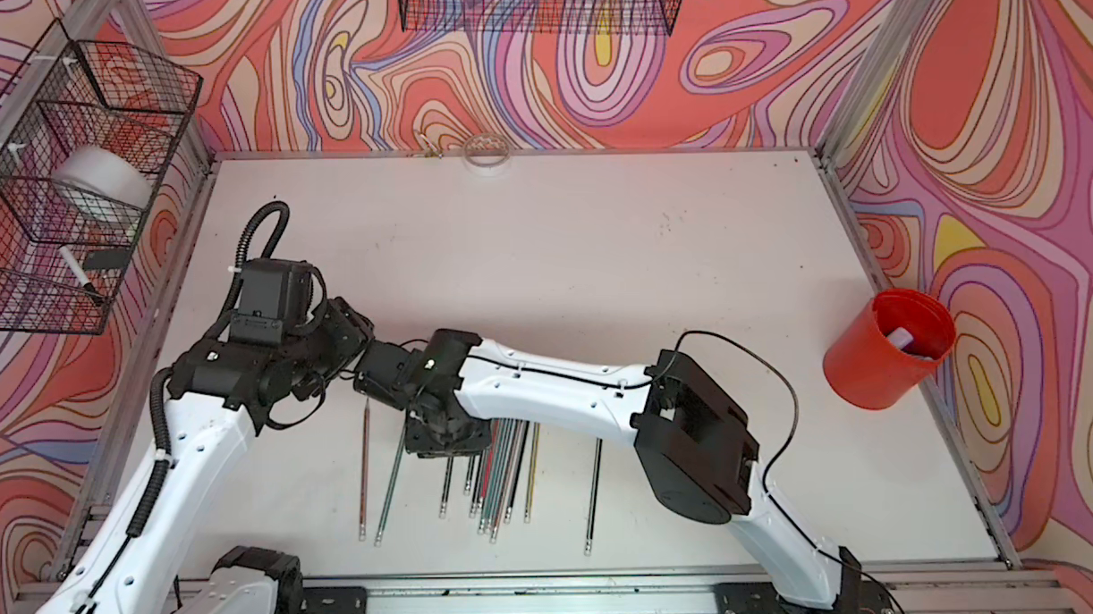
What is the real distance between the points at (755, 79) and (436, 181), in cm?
59.8
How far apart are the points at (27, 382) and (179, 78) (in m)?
0.42
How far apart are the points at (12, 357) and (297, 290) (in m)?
0.43
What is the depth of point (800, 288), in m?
1.07
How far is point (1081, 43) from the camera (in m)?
0.73
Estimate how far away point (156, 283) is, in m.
1.10
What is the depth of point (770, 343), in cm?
97.6
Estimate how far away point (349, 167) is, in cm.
123.3
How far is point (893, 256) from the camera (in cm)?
108.5
